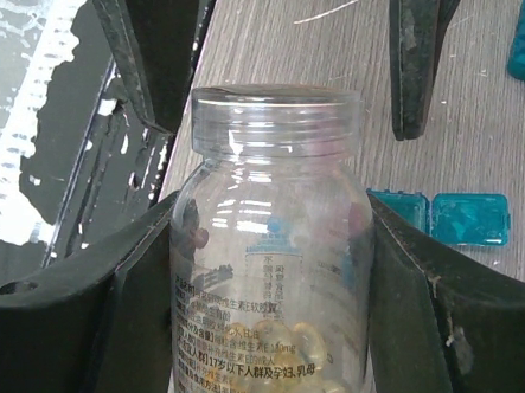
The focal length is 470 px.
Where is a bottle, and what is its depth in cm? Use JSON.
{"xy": [274, 237], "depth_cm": 9.5}
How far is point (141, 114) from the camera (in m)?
0.117
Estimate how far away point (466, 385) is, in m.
0.063
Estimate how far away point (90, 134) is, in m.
0.327
